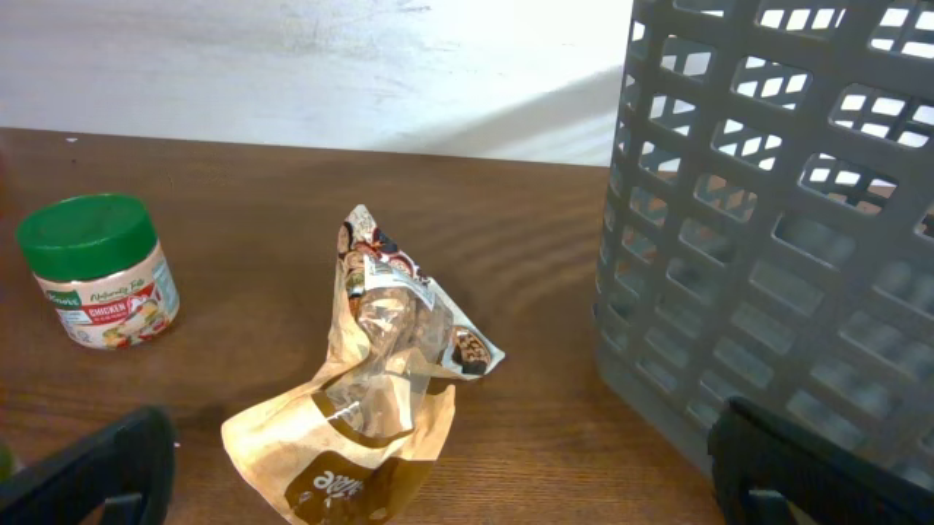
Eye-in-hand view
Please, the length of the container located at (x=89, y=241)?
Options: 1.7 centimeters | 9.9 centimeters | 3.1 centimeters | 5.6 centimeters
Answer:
9.9 centimeters
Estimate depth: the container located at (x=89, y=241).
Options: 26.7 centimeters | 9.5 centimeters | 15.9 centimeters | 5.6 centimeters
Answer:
26.7 centimeters
